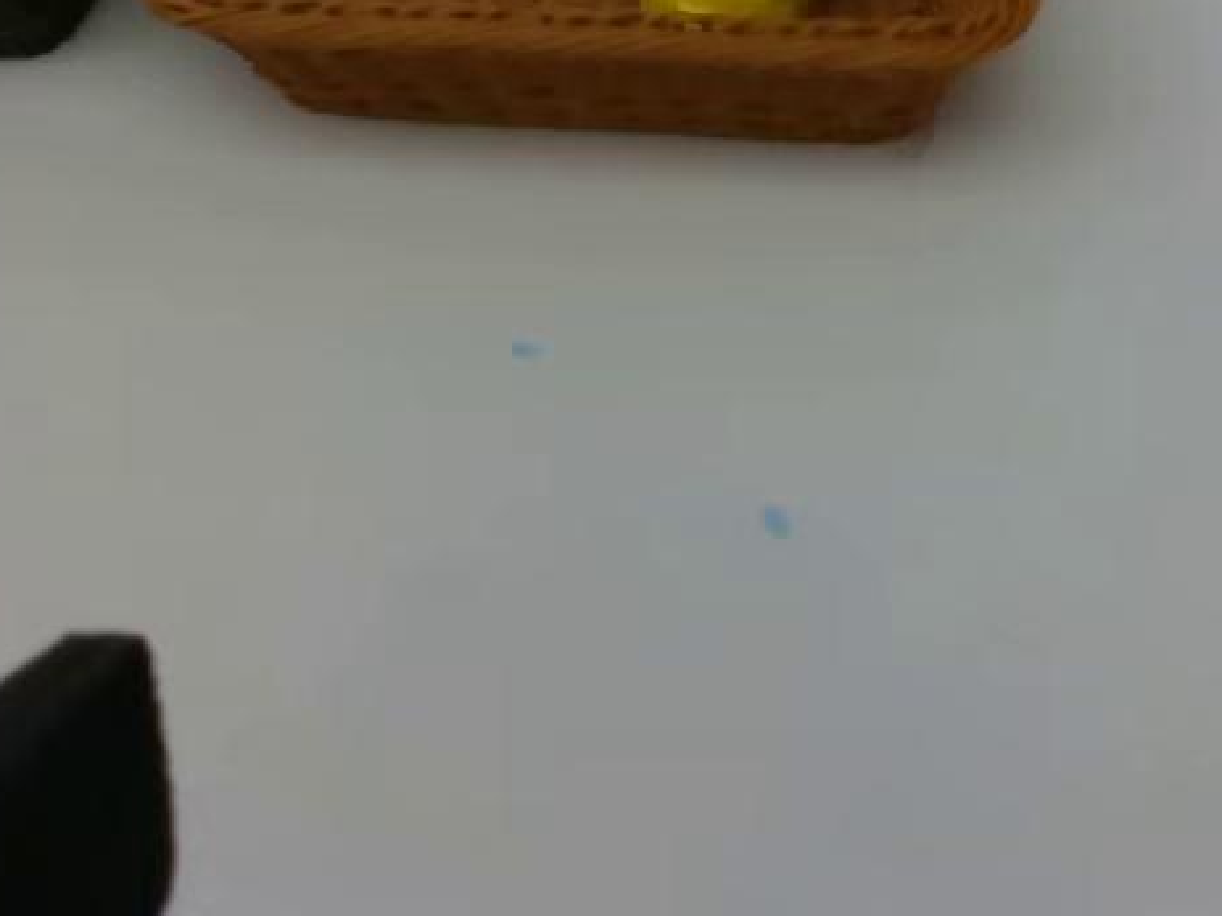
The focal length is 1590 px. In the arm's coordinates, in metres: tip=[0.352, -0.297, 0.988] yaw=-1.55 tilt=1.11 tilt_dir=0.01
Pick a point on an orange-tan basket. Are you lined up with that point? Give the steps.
Orange-tan basket: pixel (592, 80)
Going straight down, the gripper lands: below the picture
Gap right in the picture ≈ -0.042 m
Gap up in the picture ≈ 0.337 m
Picture right, in the arm's axes = (cos(yaw), sin(yaw)) = (cos(-1.55), sin(-1.55)) = (0.021, -1.000)
Picture up, in the arm's axes = (-sin(yaw), cos(yaw)) = (1.000, 0.021)
Move = gap right × picture right + gap up × picture up = -0.042 × (0.021, -1.000) + 0.337 × (1.000, 0.021) = (0.336, 0.049) m
New position = tip + move = (0.352, -0.297) + (0.336, 0.049) = (0.688, -0.248) m
Length of the move = √(0.336² + 0.049²) = 0.340 m
Lined up (within 0.02 m)? 0.340 ≥ 0.02, so no
